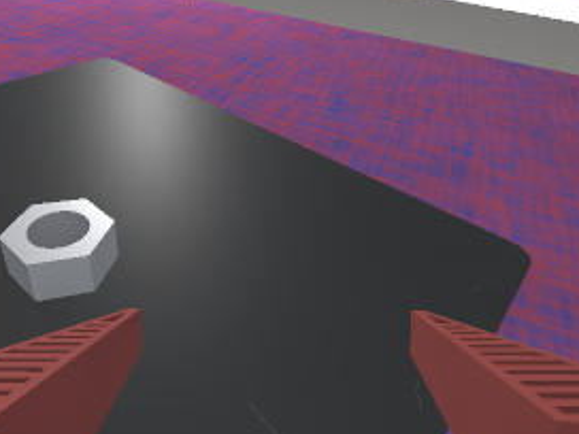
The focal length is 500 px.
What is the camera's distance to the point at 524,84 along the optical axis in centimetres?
46.8

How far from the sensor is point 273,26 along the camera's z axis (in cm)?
53.2

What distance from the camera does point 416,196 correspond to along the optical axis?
0.968ft

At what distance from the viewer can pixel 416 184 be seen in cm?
30.6

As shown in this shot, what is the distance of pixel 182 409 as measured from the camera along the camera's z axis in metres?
0.17

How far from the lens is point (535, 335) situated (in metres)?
0.22

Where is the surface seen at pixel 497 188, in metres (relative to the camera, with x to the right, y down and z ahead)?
(0.131, -0.019, 0.312)

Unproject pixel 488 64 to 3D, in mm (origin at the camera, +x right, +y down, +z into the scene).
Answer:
(206, -158, 502)

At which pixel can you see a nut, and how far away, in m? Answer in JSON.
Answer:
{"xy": [62, 264], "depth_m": 0.194}

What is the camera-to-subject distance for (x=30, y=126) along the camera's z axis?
30.6 cm

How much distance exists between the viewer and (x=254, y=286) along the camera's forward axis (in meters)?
0.22
